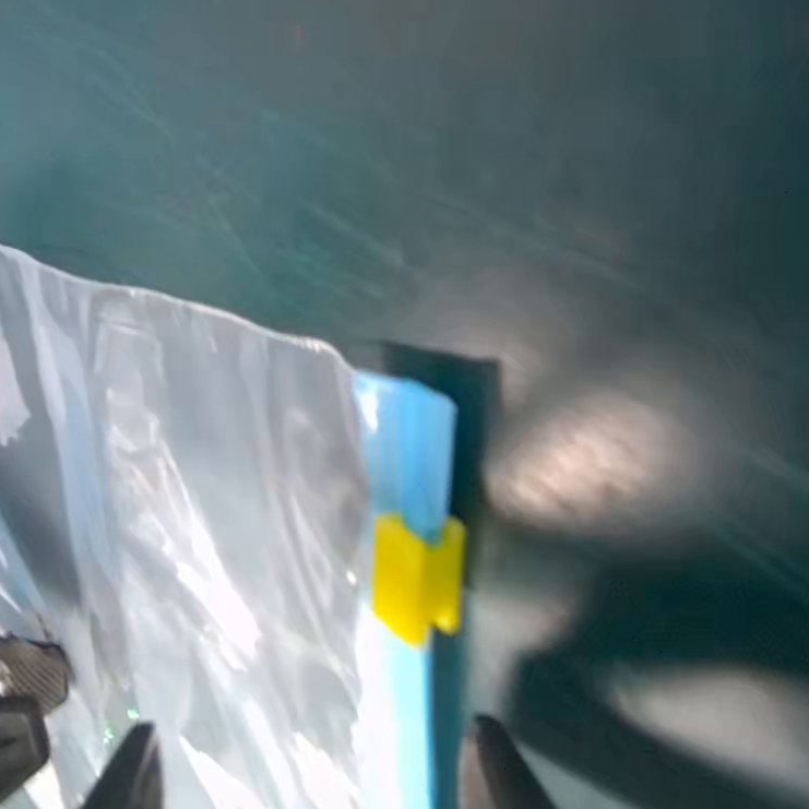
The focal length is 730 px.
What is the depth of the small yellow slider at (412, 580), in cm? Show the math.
Physical span ~ 1.2 cm
Edges: (372, 578), (460, 584)
Span in the image = sqrt((460 - 372)**2 + (584 - 578)**2) = 88 px
Distance = focal length * physical span / span in the image = 730 * 1.2 / 88 = 10.0 cm
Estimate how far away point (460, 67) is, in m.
0.071
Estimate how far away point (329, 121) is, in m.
0.084
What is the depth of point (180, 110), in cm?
10.0
